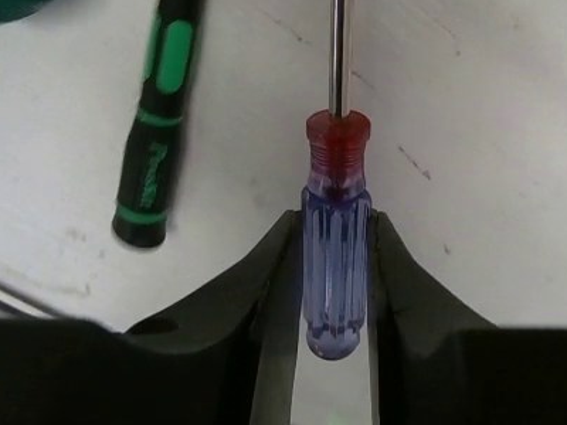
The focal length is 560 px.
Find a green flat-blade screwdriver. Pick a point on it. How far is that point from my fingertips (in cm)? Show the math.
Where the fingertips would meet: pixel (336, 223), depth ≈ 14.9 cm
Green flat-blade screwdriver: pixel (156, 132), depth ≈ 16.3 cm
Ahead = object depth − fingertip depth = 16.3 − 14.9 = 1.4 cm
Right of the fingertips ≈ -5.4 cm
Down from the fingertips ≈ -2.5 cm
Distance = √(ahead² + right² + down²) = √(1.4² + (-5.4)² + (-2.5)²) = 6.1 cm
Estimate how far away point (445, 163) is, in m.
0.176
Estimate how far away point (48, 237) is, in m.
0.203
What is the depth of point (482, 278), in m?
0.201
